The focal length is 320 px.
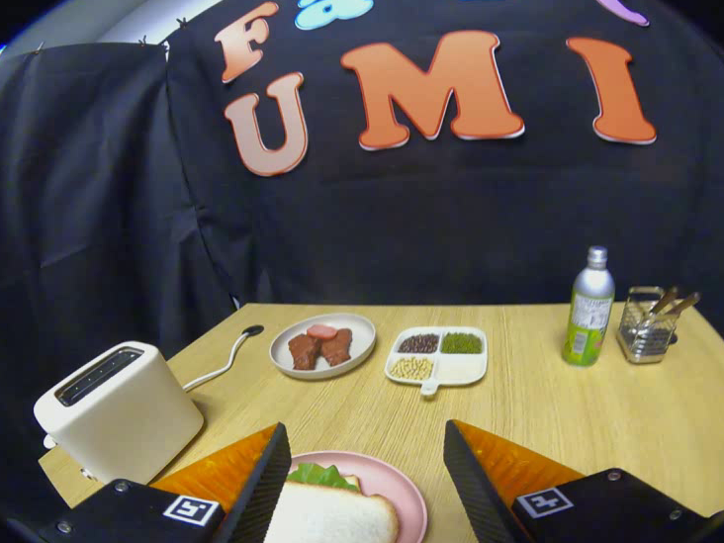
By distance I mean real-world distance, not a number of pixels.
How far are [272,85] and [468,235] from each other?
0.699 meters

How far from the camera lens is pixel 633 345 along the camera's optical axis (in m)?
0.354

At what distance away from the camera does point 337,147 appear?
0.746 metres

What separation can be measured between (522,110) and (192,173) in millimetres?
1074

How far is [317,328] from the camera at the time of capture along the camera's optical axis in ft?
2.094

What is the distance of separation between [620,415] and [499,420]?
0.575 ft

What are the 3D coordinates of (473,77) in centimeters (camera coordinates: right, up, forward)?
(22.4, 46.4, 52.5)

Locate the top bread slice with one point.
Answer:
(330, 524)

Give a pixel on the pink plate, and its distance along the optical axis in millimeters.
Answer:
[414, 520], 211 millimeters

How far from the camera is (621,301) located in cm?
55.7

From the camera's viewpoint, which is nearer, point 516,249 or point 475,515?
point 475,515

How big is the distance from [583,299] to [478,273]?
13.87 inches

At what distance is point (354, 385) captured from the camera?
1.594ft

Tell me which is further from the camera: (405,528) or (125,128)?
(125,128)

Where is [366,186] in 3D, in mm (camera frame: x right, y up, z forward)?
(10, 236, 759)

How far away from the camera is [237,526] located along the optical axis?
0.055 metres

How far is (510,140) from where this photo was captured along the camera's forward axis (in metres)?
0.557

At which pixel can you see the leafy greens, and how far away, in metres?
(321, 475), 0.282 metres

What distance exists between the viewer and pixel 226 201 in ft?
3.348

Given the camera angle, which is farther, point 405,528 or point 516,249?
point 516,249
